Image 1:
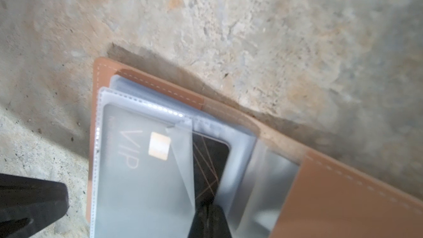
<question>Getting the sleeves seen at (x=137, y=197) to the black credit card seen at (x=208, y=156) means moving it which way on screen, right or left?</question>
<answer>right</answer>
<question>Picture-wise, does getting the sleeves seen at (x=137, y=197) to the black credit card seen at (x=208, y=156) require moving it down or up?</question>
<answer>up</answer>
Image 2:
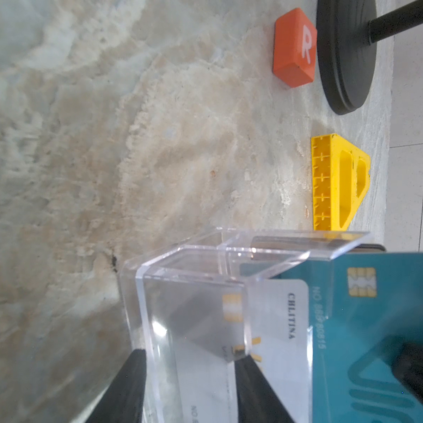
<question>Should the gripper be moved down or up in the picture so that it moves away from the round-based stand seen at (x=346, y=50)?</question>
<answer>down</answer>
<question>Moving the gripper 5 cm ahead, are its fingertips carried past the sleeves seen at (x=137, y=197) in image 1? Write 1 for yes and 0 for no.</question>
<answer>1</answer>
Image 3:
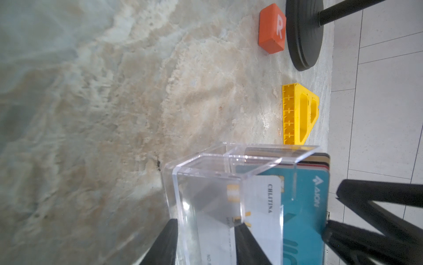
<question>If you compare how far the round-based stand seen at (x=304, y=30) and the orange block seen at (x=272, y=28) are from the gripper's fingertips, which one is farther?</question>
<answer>the round-based stand</answer>
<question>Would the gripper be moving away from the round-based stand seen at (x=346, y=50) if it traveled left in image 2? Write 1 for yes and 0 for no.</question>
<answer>1</answer>
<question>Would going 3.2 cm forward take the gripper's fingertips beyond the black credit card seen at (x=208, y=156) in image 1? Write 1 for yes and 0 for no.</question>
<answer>1</answer>
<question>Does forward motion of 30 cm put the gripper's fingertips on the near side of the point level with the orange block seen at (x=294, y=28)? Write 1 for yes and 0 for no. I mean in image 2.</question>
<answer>0</answer>
